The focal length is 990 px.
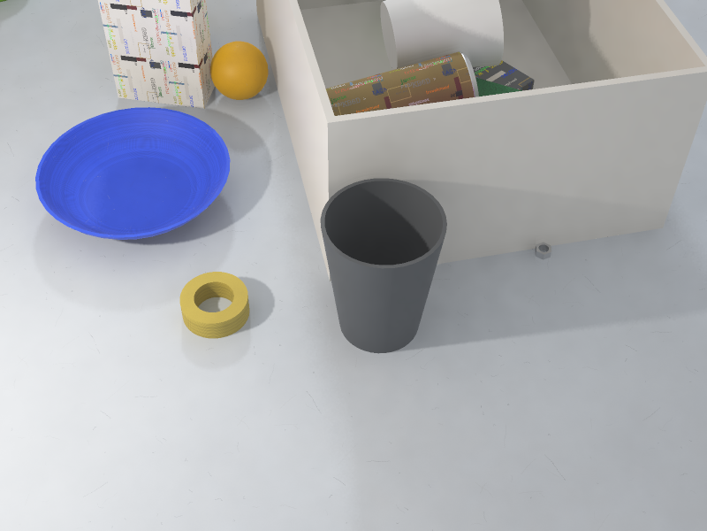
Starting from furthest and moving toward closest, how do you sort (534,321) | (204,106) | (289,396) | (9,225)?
(204,106), (9,225), (534,321), (289,396)

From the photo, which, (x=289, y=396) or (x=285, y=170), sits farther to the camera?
(x=285, y=170)

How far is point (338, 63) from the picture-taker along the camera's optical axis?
3.354 feet

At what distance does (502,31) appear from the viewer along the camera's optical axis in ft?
2.84

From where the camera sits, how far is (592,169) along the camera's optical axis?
0.80 metres

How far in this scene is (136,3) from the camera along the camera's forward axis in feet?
2.94

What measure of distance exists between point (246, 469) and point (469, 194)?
27.5cm

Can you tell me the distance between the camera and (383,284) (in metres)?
0.70

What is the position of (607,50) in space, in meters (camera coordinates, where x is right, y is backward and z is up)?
(0.234, -0.910, 0.198)

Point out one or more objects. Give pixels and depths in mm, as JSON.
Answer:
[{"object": "ball", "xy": [239, 70], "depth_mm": 943}, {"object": "cup", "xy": [382, 238], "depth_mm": 776}]

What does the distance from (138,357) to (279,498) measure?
169mm

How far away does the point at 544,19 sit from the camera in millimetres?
1047

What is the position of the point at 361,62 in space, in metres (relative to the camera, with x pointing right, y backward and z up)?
(0.009, -1.024, 0.211)

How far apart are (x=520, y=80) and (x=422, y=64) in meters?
0.14

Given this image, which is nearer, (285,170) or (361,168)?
(361,168)

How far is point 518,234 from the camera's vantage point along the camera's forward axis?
83.3 centimetres

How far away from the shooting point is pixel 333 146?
28.20 inches

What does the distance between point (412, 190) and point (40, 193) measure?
33.0 centimetres
